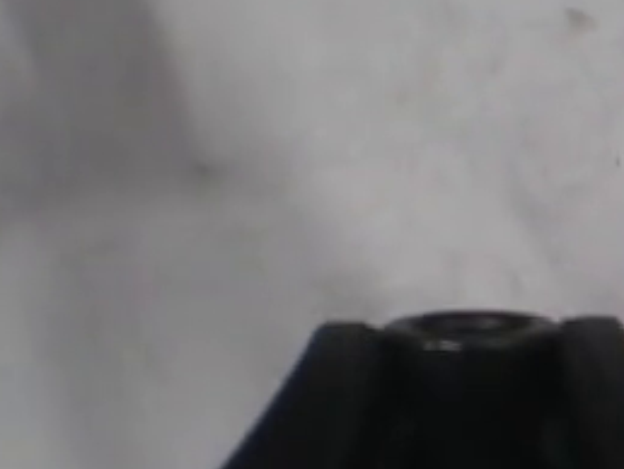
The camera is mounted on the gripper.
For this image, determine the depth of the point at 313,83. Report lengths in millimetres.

386 millimetres.

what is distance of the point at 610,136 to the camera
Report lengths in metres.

0.349 metres.

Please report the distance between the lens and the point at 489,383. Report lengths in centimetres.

11.0 centimetres.

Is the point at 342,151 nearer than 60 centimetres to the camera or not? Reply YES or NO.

YES.

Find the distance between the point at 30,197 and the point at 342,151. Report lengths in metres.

0.109 metres.

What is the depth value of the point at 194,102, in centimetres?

40.0 centimetres.

